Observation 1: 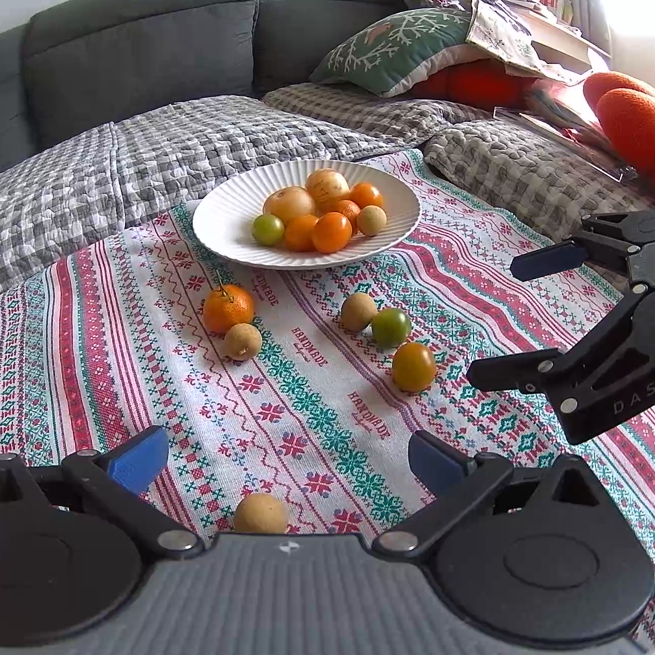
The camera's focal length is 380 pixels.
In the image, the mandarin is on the left.
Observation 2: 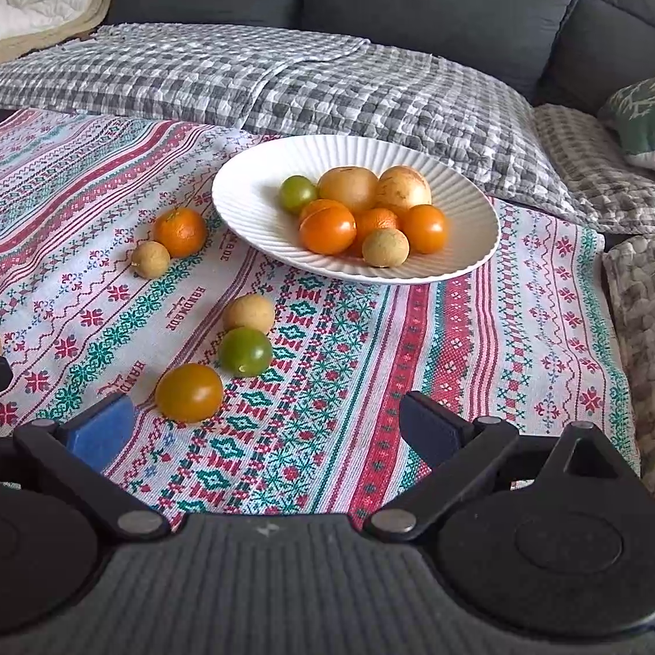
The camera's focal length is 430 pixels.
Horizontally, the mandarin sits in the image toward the left.
